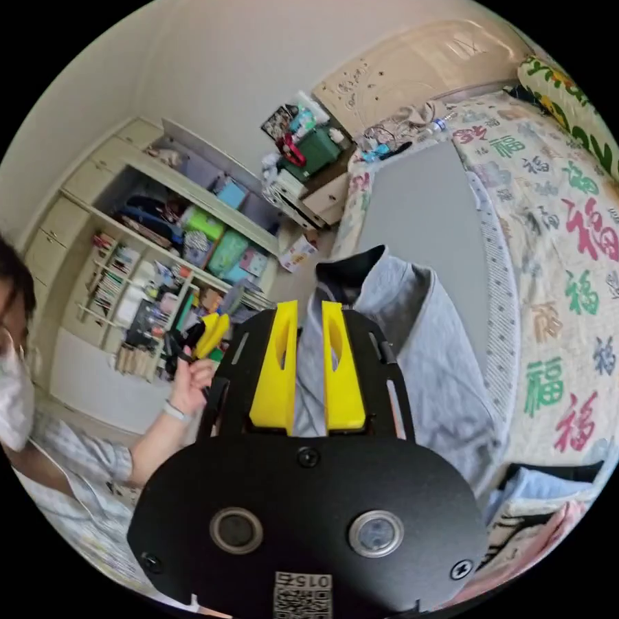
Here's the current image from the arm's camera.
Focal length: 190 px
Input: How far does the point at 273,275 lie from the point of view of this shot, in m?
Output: 2.259 m.
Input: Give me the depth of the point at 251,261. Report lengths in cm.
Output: 219.2 cm.
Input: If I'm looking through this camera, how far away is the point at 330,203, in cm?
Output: 141.3 cm.
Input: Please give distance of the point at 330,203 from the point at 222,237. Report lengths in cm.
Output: 123.2 cm.
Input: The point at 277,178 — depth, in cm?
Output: 142.6 cm.
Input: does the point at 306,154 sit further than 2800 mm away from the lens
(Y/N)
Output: N.
